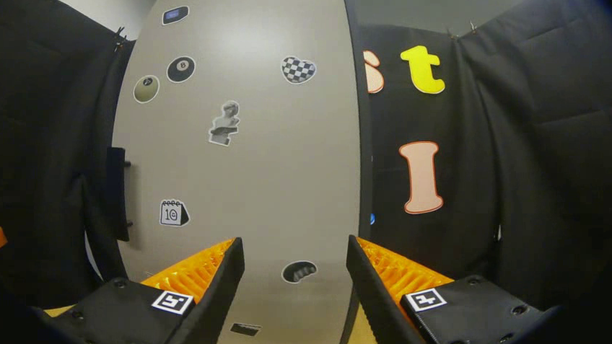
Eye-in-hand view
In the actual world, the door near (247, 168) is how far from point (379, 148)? Around 69.1cm
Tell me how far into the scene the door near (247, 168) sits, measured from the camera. Around 28.2cm
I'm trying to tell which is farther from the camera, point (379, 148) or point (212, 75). Point (379, 148)
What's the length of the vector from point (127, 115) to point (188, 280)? Around 32.1cm
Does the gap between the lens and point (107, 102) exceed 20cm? Yep
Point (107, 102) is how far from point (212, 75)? Around 32.1cm
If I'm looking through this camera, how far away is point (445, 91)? Around 81.2cm
